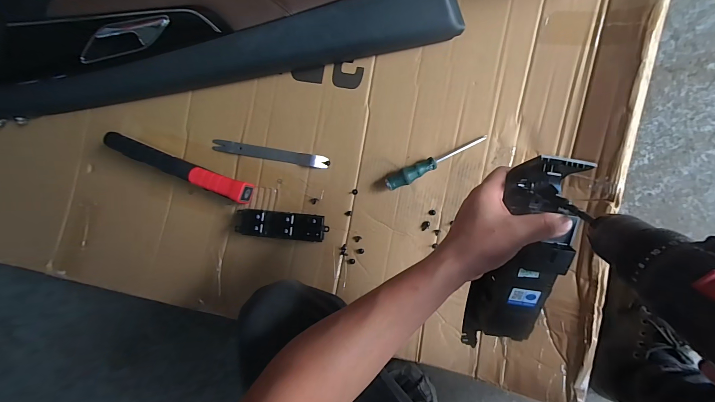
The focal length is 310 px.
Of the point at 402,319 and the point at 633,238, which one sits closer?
the point at 633,238

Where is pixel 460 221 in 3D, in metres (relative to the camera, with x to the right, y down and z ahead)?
(0.101, 0.020, 0.307)

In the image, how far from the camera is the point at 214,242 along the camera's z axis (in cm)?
61.3

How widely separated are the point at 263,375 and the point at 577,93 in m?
0.616

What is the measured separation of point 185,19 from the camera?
0.583m

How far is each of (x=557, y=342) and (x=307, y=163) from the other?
0.527 meters

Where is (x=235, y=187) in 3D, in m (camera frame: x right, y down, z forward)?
(-0.225, -0.025, 0.575)

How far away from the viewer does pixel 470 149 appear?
0.568 metres

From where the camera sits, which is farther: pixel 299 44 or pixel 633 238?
pixel 299 44

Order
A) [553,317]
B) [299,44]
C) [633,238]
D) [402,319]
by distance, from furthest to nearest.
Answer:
[299,44]
[553,317]
[402,319]
[633,238]

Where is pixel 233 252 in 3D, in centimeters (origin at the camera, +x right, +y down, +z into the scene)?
(-24.2, 10.0, 61.1)

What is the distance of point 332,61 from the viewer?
59.9 centimetres

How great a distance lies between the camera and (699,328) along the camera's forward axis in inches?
6.45

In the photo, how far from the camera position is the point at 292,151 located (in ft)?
2.005

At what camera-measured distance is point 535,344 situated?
1.670 ft

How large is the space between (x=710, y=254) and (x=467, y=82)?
1.504ft

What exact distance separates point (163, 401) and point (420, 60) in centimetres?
90.7

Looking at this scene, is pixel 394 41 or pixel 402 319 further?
pixel 394 41

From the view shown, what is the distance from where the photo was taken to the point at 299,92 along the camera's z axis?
0.613m

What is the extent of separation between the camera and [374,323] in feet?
0.947

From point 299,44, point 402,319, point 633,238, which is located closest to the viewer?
point 633,238

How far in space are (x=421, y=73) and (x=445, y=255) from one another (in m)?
0.404

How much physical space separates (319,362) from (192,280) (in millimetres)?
535
